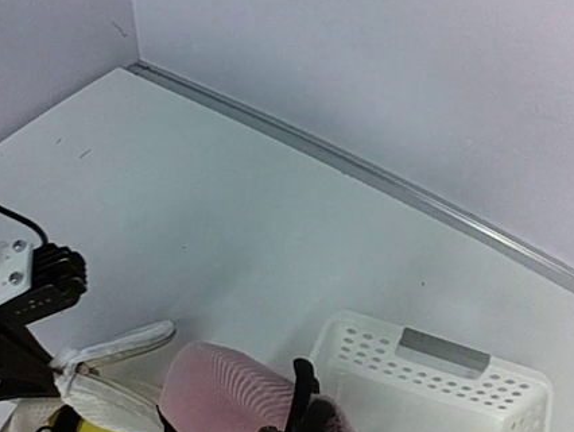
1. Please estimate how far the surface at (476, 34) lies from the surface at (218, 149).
Approx. 36.9 cm.
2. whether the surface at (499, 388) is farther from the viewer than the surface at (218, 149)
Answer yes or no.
No.
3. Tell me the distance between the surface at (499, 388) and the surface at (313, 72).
Approx. 46.1 cm.
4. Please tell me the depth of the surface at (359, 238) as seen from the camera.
Approx. 53.8 cm.
